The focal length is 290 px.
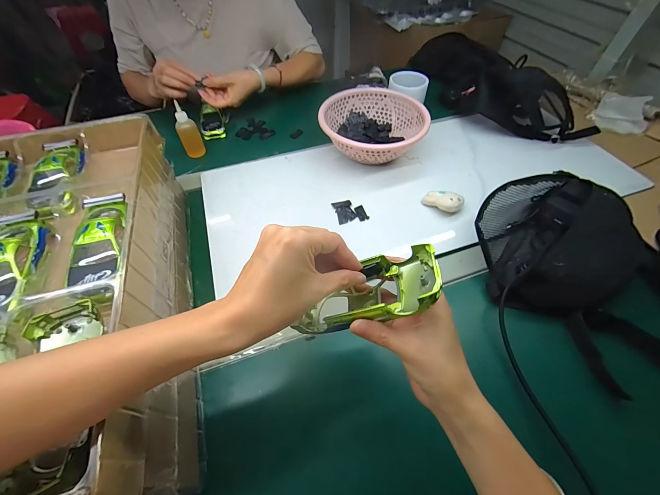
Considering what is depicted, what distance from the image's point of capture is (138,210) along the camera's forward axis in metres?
0.308

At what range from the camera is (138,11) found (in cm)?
62.5

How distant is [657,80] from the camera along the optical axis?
70.2 cm

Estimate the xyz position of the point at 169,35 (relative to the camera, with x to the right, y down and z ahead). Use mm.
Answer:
(-366, -483, 651)

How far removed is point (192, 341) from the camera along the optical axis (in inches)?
6.88

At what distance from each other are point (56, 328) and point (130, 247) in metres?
0.087

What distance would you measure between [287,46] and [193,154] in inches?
14.79

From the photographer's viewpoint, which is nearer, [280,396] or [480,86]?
[280,396]

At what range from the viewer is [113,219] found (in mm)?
313

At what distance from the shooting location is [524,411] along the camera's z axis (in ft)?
1.049

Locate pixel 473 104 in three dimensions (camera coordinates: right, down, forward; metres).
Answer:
(0.322, -0.321, 0.639)

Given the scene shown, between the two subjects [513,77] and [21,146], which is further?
[513,77]

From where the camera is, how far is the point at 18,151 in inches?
15.18

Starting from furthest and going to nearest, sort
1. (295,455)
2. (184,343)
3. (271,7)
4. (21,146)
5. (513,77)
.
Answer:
(271,7) → (513,77) → (21,146) → (295,455) → (184,343)

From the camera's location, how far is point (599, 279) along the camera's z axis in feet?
1.179

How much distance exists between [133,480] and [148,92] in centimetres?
74.7

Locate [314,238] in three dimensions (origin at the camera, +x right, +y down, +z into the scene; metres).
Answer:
(-0.011, -0.006, 0.203)

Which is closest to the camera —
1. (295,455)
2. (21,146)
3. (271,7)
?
(295,455)

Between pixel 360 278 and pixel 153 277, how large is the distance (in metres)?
0.217

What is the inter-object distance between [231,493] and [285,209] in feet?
1.255

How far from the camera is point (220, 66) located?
69.5 cm

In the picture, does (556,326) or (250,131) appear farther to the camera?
(250,131)

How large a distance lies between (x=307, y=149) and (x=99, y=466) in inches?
21.63
